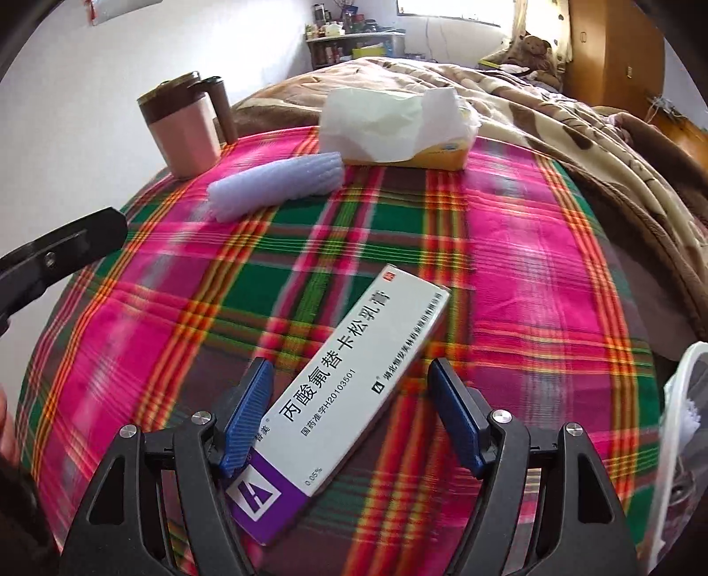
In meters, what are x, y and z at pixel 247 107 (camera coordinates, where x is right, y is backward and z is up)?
(-0.228, -0.487, 0.426)

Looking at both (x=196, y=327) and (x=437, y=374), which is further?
(x=196, y=327)

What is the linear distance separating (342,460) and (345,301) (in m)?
0.08

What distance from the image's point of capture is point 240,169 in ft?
0.86

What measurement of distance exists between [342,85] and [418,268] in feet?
2.35

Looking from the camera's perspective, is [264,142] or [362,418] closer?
[362,418]

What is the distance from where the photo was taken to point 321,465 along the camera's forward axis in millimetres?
83

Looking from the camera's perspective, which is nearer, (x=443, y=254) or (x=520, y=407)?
(x=520, y=407)

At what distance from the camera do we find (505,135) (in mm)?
353

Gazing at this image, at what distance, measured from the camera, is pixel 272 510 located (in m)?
0.07

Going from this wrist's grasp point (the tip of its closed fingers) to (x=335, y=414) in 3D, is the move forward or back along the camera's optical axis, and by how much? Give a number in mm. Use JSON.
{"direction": "back", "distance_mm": 34}

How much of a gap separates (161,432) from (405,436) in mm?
96

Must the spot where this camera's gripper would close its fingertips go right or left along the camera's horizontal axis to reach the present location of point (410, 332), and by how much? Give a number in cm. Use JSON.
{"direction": "right", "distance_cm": 2.5}

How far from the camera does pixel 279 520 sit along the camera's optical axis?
0.07m

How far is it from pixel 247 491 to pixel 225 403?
36 millimetres

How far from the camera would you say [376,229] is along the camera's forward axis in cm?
17.9

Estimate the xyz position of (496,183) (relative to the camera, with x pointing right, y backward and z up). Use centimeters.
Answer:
(13.3, -20.2, 9.9)

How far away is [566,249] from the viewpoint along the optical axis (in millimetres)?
151

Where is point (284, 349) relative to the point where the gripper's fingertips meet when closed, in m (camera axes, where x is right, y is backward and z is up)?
(-0.033, -0.007, 0.008)

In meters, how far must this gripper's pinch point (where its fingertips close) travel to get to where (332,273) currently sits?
0.06

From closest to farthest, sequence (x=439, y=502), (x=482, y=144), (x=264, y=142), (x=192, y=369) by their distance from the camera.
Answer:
(x=439, y=502) < (x=192, y=369) < (x=482, y=144) < (x=264, y=142)

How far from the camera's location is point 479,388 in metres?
0.11

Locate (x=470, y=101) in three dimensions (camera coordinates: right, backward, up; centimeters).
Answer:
(31.4, -51.6, 49.1)

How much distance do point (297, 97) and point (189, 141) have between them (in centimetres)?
37.4

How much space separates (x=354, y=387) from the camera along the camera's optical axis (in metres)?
0.10

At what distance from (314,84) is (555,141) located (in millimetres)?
614

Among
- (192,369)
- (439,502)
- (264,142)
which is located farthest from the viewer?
(264,142)
